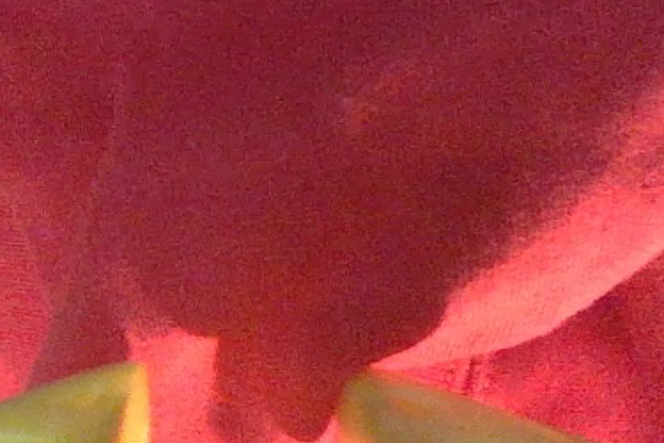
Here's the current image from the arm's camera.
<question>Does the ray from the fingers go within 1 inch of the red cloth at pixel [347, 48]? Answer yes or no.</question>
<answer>No</answer>
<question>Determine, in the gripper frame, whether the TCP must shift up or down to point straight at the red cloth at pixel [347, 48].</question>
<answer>Up</answer>
